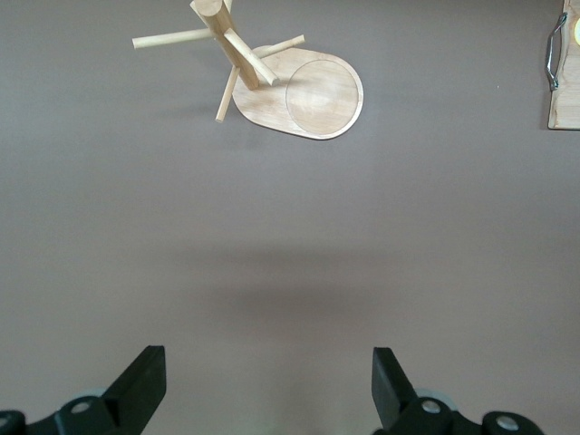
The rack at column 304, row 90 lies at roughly 57.2 cm from the camera.
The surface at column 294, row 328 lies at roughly 64.1 cm from the camera.
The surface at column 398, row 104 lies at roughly 58.1 cm from the camera.
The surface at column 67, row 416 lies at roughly 10.0 cm from the camera.
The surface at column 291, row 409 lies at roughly 66.6 cm from the camera.
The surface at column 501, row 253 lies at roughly 61.7 cm from the camera.
